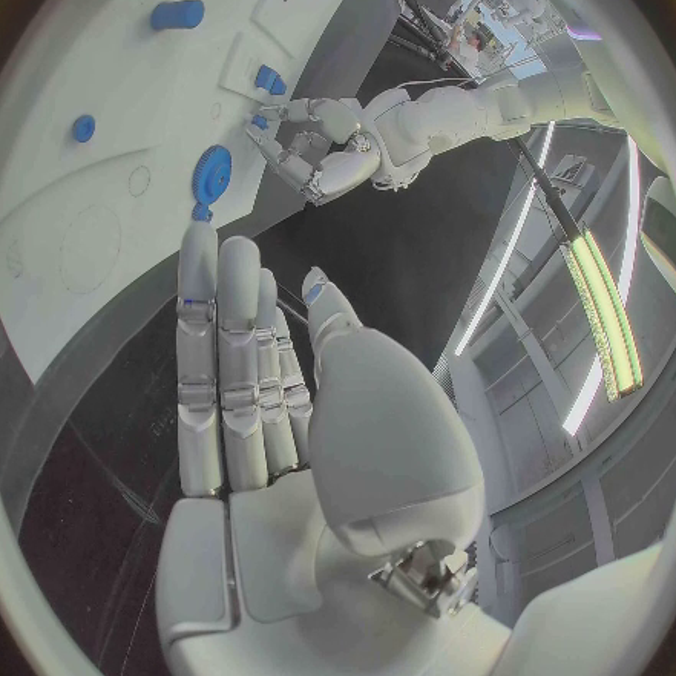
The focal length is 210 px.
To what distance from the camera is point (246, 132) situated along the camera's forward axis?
0.210m

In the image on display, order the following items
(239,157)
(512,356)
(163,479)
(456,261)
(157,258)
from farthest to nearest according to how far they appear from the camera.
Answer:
(512,356), (456,261), (163,479), (239,157), (157,258)

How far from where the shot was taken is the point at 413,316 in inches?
41.61

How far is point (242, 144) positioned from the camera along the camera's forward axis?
223 mm

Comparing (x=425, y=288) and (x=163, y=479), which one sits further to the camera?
(x=425, y=288)

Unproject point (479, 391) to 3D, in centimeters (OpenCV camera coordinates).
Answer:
(160.4, 48.0, 201.0)

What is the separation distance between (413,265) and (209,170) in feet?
3.076

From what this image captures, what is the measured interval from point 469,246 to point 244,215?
40.46 inches

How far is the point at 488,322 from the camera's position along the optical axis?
247.5cm

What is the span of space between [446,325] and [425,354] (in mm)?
186

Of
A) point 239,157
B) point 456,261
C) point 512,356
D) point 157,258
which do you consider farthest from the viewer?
point 512,356

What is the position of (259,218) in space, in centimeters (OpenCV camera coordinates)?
(-17.9, -22.1, 42.8)

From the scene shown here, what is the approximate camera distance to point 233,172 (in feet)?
0.799

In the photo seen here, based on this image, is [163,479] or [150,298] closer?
[150,298]

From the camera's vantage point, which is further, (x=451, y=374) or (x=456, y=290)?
(x=451, y=374)

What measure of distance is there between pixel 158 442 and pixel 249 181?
2.255 ft

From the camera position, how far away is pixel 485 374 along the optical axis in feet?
7.636

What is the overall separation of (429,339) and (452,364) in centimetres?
114.4

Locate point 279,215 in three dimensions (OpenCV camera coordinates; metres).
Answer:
(-0.167, -0.284, 0.546)

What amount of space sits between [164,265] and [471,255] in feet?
3.879

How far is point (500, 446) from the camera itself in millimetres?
1607

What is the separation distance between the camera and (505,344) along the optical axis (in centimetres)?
217.8

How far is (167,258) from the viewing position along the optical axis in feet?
0.655
